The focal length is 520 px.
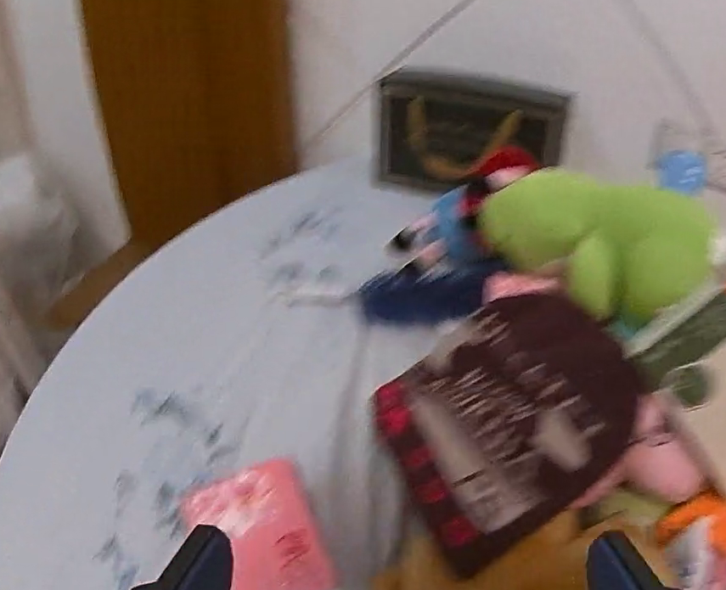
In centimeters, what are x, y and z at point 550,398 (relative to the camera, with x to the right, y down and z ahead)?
(10.5, 5.6, 27.6)

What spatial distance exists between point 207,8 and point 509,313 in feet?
2.34

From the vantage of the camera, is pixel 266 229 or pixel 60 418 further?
pixel 266 229

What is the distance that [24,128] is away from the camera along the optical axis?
48.82 inches

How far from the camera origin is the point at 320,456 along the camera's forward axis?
1.351 ft

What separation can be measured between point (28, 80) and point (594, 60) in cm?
138.9

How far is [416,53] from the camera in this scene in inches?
31.03

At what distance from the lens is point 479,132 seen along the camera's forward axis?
0.69 meters

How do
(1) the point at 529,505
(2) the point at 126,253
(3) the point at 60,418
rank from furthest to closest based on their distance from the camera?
(2) the point at 126,253
(3) the point at 60,418
(1) the point at 529,505

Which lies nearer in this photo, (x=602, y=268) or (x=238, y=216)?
(x=602, y=268)

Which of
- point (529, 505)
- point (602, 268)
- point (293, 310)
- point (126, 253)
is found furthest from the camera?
point (126, 253)

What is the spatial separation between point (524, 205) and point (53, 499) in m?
0.47

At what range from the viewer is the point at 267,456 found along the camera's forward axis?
0.41 metres

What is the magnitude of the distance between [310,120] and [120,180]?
1.386 feet

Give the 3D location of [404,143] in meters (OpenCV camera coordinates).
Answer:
(0.058, -0.227, 0.752)

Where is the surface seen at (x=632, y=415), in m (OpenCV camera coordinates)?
(0.155, 0.065, 0.266)

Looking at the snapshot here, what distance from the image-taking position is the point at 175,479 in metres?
0.40

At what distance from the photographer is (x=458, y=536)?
9.72 inches

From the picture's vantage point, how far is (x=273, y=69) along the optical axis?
0.80 metres

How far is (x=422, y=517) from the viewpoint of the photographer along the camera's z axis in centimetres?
26.8

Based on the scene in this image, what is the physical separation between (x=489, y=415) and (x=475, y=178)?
29.7cm

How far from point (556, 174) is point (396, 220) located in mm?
343

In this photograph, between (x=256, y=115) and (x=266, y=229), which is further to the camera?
(x=256, y=115)
